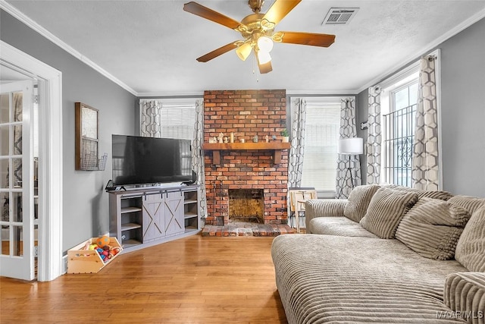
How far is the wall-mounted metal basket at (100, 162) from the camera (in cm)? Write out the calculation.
Edges: (81, 162), (107, 161)
Real size ≈ 33.8 cm
Size in the image = √((107 − 81)² + (162 − 161)²) = 26 px
Focal length ≈ 240 px
Depth = focal length × real size ÷ size in the image = 240 × 33.8 ÷ 26 = 312.0 cm
